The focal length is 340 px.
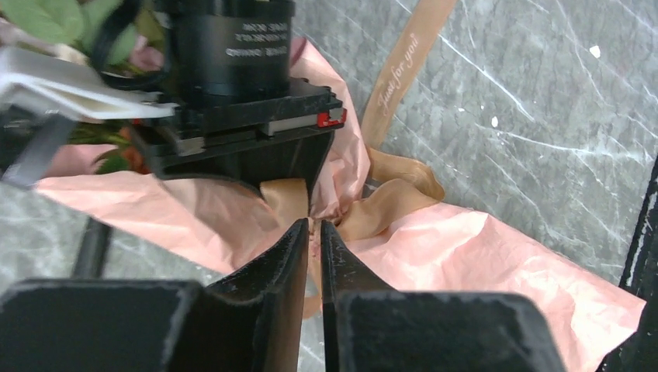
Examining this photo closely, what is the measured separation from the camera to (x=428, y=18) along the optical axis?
0.275 metres

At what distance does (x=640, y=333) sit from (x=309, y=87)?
1.020ft

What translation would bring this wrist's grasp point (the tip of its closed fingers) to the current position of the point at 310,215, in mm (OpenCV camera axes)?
(-6, 2, 91)

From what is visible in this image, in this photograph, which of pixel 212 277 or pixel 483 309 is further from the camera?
pixel 212 277

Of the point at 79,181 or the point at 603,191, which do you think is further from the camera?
the point at 603,191

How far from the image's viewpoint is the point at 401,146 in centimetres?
26.5

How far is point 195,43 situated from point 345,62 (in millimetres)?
153

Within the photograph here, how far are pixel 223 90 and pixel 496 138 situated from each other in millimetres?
218

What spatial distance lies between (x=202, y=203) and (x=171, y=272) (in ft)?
0.302

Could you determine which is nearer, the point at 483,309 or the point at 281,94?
the point at 483,309

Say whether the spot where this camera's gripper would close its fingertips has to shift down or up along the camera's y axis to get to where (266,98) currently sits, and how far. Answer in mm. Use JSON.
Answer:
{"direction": "up", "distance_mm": 58}

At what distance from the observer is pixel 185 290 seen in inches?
1.36

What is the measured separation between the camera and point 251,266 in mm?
91

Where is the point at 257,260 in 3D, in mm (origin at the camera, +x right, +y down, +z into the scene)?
(-20, 21, 97)

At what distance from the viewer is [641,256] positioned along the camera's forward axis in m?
0.262

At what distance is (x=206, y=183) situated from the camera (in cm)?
19.6

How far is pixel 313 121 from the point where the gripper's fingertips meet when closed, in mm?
55

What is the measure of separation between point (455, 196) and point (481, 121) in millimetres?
65

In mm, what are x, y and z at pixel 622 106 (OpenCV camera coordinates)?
(242, -67, 272)

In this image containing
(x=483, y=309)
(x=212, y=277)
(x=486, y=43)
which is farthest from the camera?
(x=486, y=43)

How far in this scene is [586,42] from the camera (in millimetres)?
276

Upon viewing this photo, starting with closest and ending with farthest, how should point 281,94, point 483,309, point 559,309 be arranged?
1. point 483,309
2. point 281,94
3. point 559,309

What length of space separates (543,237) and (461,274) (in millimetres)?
103

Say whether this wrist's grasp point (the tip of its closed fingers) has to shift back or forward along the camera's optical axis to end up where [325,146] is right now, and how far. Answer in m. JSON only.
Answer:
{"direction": "forward", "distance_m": 0.052}

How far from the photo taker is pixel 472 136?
0.267 metres

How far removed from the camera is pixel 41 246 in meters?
0.253

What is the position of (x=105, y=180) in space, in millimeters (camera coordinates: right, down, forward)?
(-133, -5, 199)
